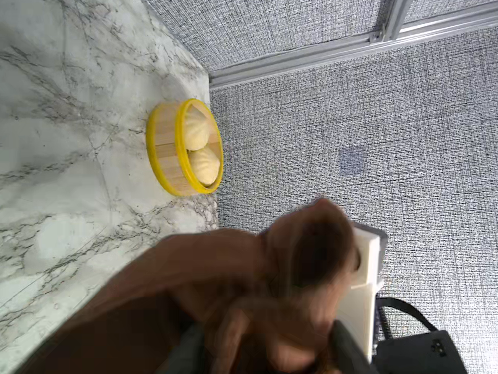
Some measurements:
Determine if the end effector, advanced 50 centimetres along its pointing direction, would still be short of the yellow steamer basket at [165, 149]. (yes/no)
no
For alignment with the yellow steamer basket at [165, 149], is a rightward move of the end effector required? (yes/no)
no
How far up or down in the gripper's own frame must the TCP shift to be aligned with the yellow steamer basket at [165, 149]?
down: 4.5 centimetres
